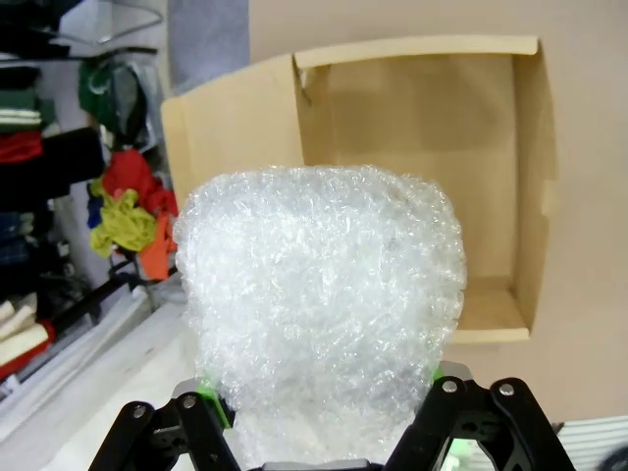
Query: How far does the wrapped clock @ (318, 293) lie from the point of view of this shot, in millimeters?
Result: 99 millimeters
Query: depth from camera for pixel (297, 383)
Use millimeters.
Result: 104 millimeters
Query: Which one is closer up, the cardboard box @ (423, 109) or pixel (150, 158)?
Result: The cardboard box @ (423, 109)
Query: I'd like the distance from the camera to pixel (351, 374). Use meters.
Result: 0.102 meters
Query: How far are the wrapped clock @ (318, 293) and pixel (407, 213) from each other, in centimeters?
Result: 3.5 centimeters
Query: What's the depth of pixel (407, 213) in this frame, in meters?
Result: 0.102 meters
